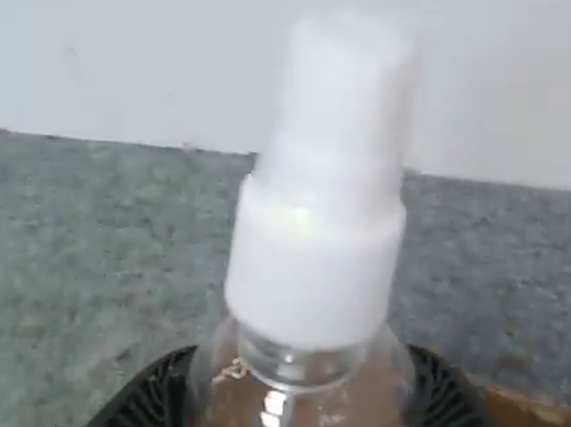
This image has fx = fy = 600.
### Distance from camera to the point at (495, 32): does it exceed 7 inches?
Yes

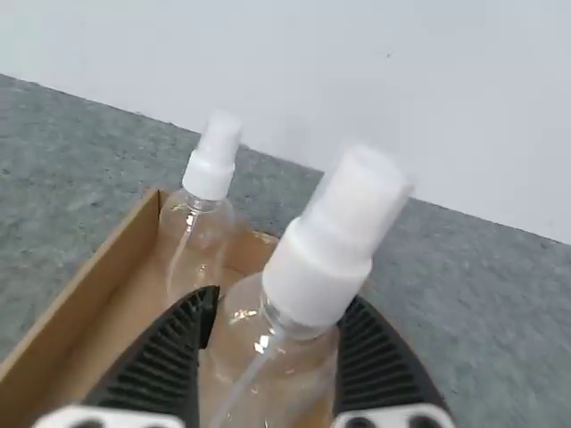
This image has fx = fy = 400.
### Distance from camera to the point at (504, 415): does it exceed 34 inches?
No

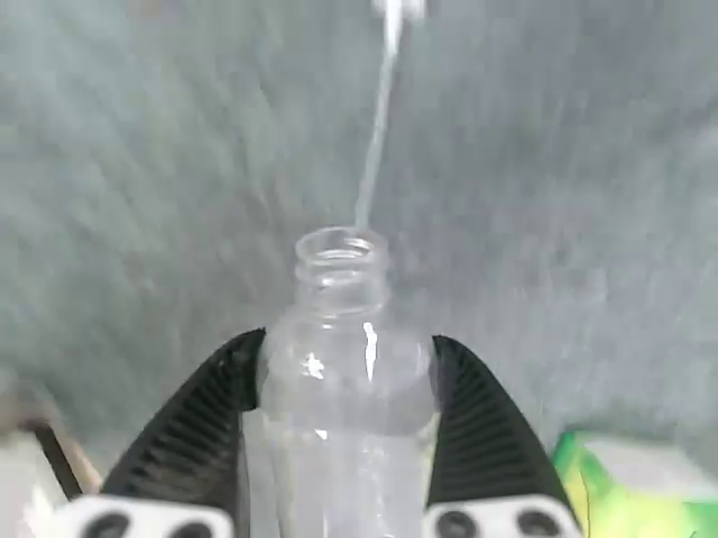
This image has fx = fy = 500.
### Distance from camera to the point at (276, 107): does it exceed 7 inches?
Yes

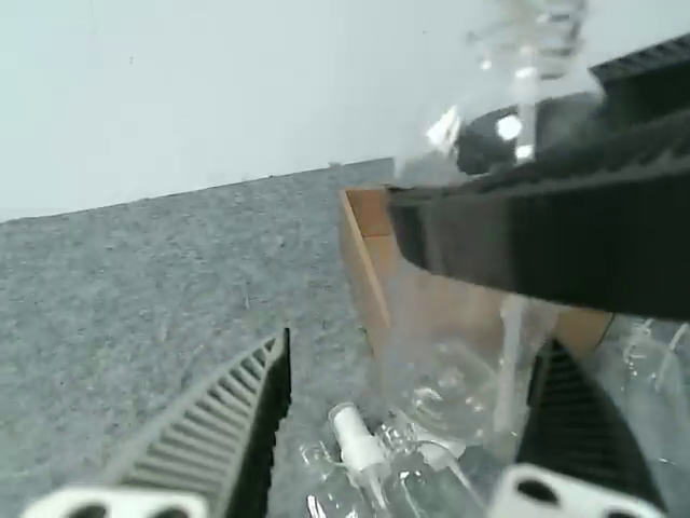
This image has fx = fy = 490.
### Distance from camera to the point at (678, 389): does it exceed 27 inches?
No

